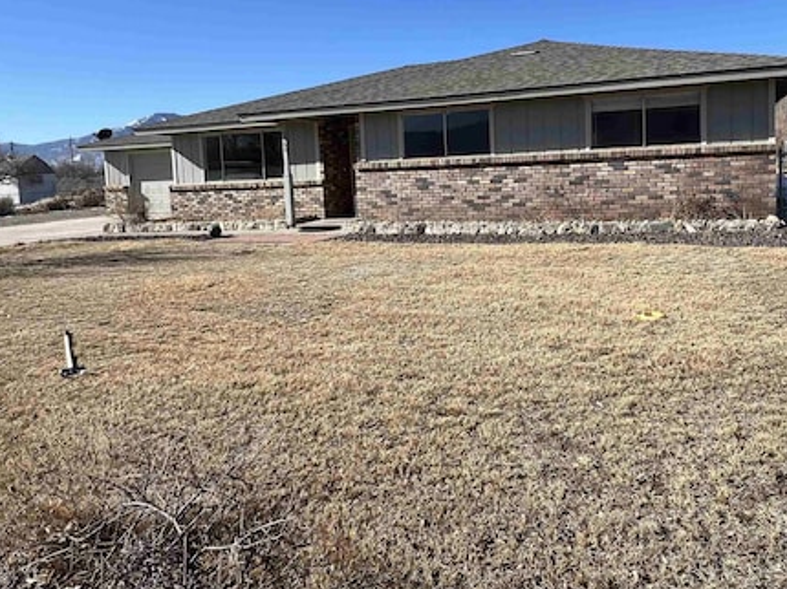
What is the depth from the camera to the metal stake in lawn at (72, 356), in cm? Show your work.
Opposite edges: (69, 329), (69, 377)
Physical size parallel to the image plane ≈ 37.7 cm
Size in pixels = 377 - 329 = 48 px
Focal length ≈ 630 px
Depth = focal length × physical size / size in pixels = 630 × 37.7 / 48 = 494.8 cm
